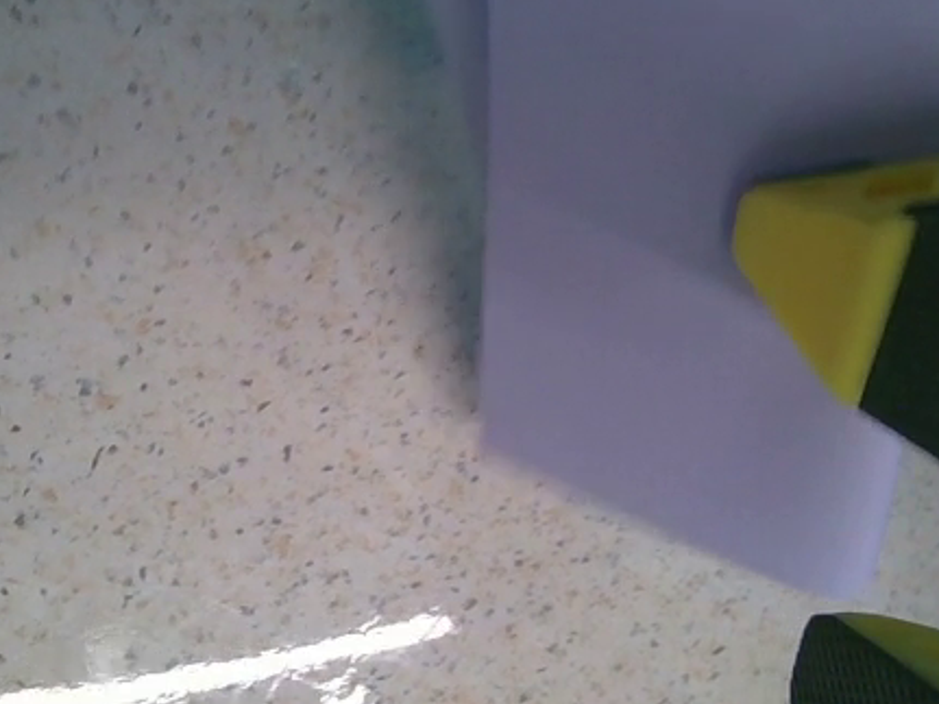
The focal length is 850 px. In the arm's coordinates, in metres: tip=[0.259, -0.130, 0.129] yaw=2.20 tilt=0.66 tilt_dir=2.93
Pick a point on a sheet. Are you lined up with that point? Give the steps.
Sheet: pixel (702, 144)
Spot straight below the gripper: (126, 460)
Gap right in the image ≈ 0.087 m
Gap up in the image ≈ 0.067 m
Image right, in the arm's axes = (cos(yaw), sin(yaw)) = (cos(2.20), sin(2.20)) = (-0.589, 0.808)
Image up, in the arm's axes = (-sin(yaw), cos(yaw)) = (-0.808, -0.589)
Move = gap right × image right + gap up × image up = 0.087 × (-0.589, 0.808) + 0.067 × (-0.808, -0.589) = (-0.105, 0.031) m
New position = tip + move = (0.259, -0.130) + (-0.105, 0.031) = (0.154, -0.099) m
Distance to move = √((-0.105)² + 0.031²) = 0.109 m
Lined up (within 0.02 m)? 0.109 ≥ 0.02, so no
